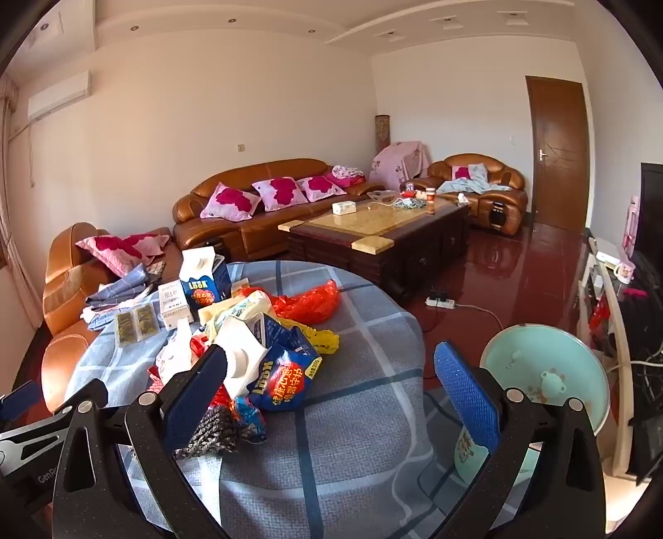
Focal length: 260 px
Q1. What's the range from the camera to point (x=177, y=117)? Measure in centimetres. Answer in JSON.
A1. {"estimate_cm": 203.5}

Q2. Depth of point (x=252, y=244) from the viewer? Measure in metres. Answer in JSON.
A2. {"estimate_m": 2.031}

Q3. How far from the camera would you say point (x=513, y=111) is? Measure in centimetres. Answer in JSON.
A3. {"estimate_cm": 227.2}

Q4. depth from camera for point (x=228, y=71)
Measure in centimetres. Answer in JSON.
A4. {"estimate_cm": 219.2}

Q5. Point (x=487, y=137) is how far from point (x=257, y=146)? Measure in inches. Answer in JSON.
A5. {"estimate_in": 123.0}

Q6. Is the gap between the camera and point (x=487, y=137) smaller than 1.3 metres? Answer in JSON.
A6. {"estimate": false}

